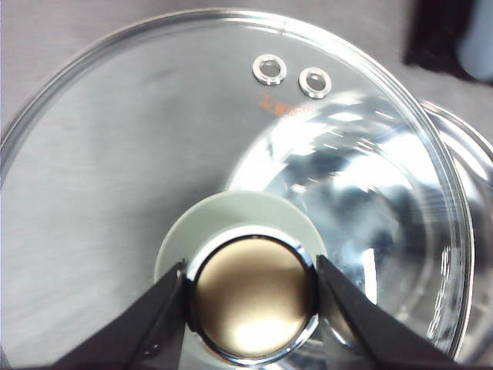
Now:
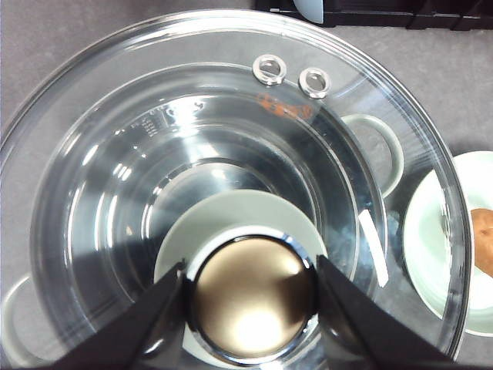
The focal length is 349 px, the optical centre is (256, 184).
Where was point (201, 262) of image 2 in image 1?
moved
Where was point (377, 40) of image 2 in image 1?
out of view
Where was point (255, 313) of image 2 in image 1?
moved
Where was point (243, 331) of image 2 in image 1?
moved
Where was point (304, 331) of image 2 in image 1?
moved
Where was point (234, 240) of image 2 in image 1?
moved
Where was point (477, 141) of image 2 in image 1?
out of view
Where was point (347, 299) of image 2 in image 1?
on the gripper
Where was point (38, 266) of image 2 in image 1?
hidden
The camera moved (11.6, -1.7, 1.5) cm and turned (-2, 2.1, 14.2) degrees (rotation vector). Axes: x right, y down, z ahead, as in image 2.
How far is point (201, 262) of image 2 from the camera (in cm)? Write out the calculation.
Same point in image 1: it moved, so can't triangulate
Depth ≈ 9.8 cm
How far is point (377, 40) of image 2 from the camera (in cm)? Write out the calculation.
Same point in image 1: out of view, so can't triangulate
Depth ≈ 41.7 cm
